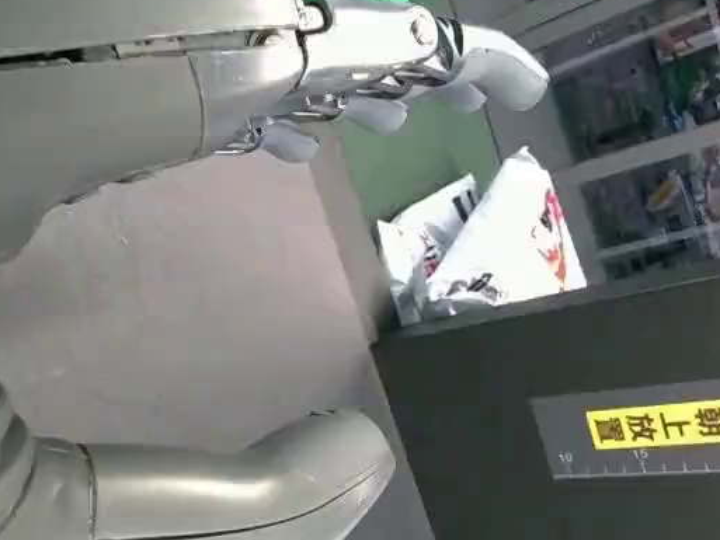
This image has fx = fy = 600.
The picture puts the spot at (692, 462) at a depth of 0.283 meters.
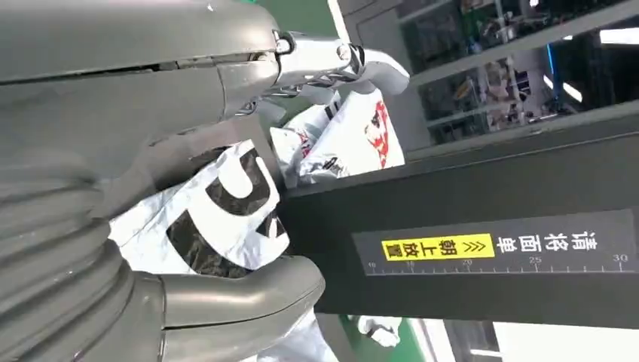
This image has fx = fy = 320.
The picture puts the spot at (427, 178) at a depth of 0.258 meters.
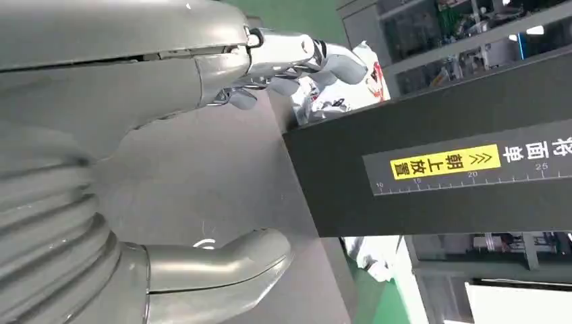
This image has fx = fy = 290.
The picture puts the spot at (469, 223) at a depth of 0.278 meters.
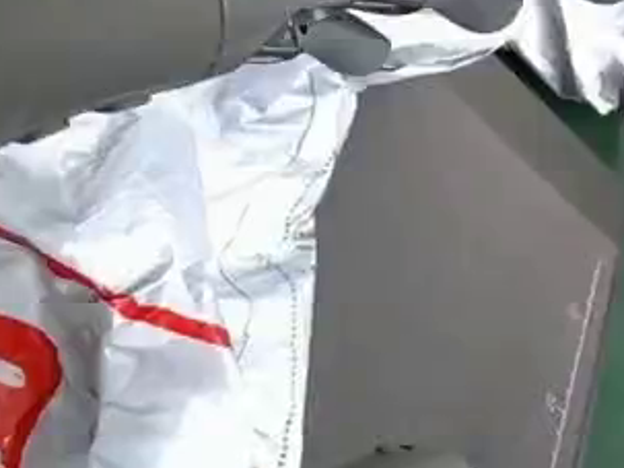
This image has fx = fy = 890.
The picture puts the spot at (487, 77) at a depth of 0.422 meters.
